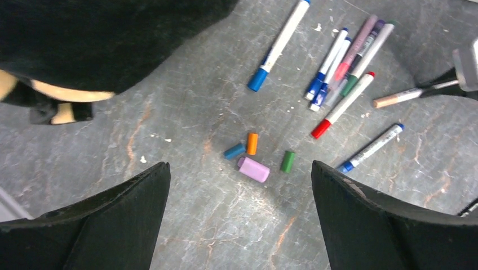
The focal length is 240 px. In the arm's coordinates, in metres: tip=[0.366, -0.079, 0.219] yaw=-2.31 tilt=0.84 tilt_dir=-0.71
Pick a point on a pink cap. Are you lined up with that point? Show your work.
Pink cap: pixel (253, 169)
Where the gripper would land if it went straight down: (246, 142)
Gap right in the picture ≈ 0.010 m
Gap up in the picture ≈ -0.037 m
Picture right, in the arm's axes = (cos(yaw), sin(yaw)) = (cos(-2.31), sin(-2.31)) = (-0.674, -0.739)
Picture up, in the arm's axes = (-sin(yaw), cos(yaw)) = (0.739, -0.674)
Move = gap right × picture right + gap up × picture up = 0.010 × (-0.674, -0.739) + (-0.037) × (0.739, -0.674) = (-0.034, 0.018) m
New position = tip + move = (0.366, -0.079) + (-0.034, 0.018) = (0.332, -0.061) m
Distance to move = √((-0.034)² + 0.018²) = 0.038 m
Lined up (within 0.02 m)? 0.038 ≥ 0.02, so no
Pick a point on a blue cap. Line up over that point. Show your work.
Blue cap: pixel (256, 81)
Where the gripper would land if it went straight down: (246, 142)
Gap right in the picture ≈ 0.014 m
Gap up in the picture ≈ 0.084 m
Picture right, in the arm's axes = (cos(yaw), sin(yaw)) = (cos(-2.31), sin(-2.31)) = (-0.674, -0.739)
Picture up, in the arm's axes = (-sin(yaw), cos(yaw)) = (0.739, -0.674)
Move = gap right × picture right + gap up × picture up = 0.014 × (-0.674, -0.739) + 0.084 × (0.739, -0.674) = (0.053, -0.067) m
New position = tip + move = (0.366, -0.079) + (0.053, -0.067) = (0.419, -0.146) m
Distance to move = √(0.053² + (-0.067)²) = 0.085 m
Lined up before the move (within 0.02 m)? 0.085 ≥ 0.02, so no
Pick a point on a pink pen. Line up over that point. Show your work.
Pink pen: pixel (342, 68)
Where the gripper would land if it went straight down: (246, 142)
Gap right in the picture ≈ 0.134 m
Gap up in the picture ≈ 0.101 m
Picture right, in the arm's axes = (cos(yaw), sin(yaw)) = (cos(-2.31), sin(-2.31)) = (-0.674, -0.739)
Picture up, in the arm's axes = (-sin(yaw), cos(yaw)) = (0.739, -0.674)
Move = gap right × picture right + gap up × picture up = 0.134 × (-0.674, -0.739) + 0.101 × (0.739, -0.674) = (-0.016, -0.167) m
New position = tip + move = (0.366, -0.079) + (-0.016, -0.167) = (0.350, -0.246) m
Distance to move = √((-0.016)² + (-0.167)²) = 0.168 m
Lined up before the move (within 0.02 m)? 0.168 ≥ 0.02, so no
